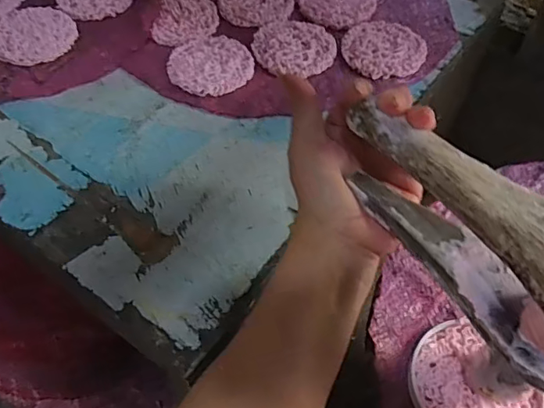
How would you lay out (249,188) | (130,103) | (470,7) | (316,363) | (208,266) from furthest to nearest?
(470,7)
(130,103)
(249,188)
(208,266)
(316,363)

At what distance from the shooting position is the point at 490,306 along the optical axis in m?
0.277

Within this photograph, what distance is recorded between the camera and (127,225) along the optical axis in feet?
1.232

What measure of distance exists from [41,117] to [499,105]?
1.735 ft

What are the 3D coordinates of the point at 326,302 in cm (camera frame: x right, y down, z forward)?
(3.2, 5.8, 30.0)

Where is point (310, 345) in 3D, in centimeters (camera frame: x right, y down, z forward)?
(2.2, 8.0, 28.8)

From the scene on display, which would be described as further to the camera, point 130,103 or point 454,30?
point 454,30

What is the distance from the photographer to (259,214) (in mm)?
388

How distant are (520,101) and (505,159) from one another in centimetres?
7.3

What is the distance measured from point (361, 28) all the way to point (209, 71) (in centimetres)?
16.5

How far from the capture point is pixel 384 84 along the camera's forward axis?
1.593ft

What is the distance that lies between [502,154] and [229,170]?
1.327 ft

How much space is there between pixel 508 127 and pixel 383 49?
248mm

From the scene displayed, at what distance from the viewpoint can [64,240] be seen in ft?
1.183

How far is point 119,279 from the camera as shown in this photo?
346 millimetres

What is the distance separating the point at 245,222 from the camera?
38.5 cm

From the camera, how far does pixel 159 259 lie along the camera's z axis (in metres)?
0.360

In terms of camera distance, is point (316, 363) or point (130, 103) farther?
point (130, 103)

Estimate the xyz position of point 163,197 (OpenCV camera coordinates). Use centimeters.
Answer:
(-8.3, -0.5, 39.4)

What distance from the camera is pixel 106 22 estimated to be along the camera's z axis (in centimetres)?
51.7

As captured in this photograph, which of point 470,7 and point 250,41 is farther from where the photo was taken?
point 470,7

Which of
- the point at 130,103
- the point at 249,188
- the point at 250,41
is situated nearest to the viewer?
the point at 249,188

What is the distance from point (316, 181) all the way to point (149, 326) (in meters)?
0.141
